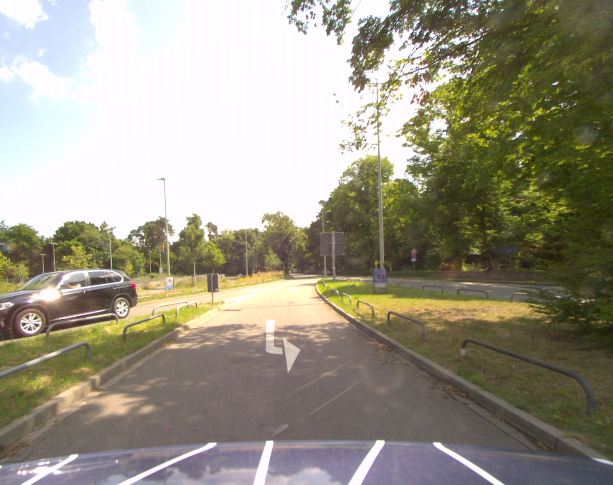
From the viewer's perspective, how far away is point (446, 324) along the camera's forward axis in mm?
8105

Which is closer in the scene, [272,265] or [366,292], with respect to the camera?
[366,292]

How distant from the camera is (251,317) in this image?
10937mm

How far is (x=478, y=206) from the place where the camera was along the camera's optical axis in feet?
105

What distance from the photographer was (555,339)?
6.19 m

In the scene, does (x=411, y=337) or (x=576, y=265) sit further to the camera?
(x=411, y=337)

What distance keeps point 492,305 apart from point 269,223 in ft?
224

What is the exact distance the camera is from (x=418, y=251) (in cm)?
5115

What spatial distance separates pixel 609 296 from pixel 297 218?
6560 centimetres

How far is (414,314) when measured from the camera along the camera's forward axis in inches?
392

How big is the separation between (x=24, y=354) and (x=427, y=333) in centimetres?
798

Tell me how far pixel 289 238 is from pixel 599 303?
60.8m

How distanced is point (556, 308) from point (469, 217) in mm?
29907

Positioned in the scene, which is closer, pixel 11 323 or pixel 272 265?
pixel 11 323

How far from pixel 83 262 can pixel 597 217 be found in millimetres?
56026

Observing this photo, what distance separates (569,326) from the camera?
5.79 meters

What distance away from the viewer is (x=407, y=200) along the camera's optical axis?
1459 inches

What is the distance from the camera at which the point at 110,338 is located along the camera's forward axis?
640cm

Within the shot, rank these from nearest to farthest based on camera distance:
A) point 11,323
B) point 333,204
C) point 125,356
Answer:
point 125,356 < point 11,323 < point 333,204

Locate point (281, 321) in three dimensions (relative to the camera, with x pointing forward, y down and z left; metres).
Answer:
(9.84, 2.46, 0.83)

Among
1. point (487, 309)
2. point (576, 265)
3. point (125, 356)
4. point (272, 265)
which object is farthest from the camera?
point (272, 265)

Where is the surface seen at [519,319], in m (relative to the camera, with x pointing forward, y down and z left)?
(8.42, 1.90, -5.11)

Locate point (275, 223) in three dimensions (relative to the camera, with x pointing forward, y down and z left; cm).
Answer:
(7848, -439, 782)
